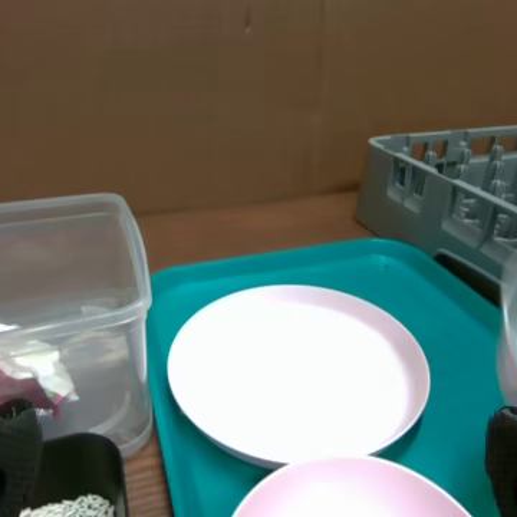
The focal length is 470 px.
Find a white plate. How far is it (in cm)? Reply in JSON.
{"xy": [300, 371], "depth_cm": 35.3}
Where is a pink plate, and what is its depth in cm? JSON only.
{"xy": [339, 487], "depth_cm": 23.4}
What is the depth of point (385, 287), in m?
0.46
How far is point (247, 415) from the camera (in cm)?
31.4
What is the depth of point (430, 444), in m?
0.30
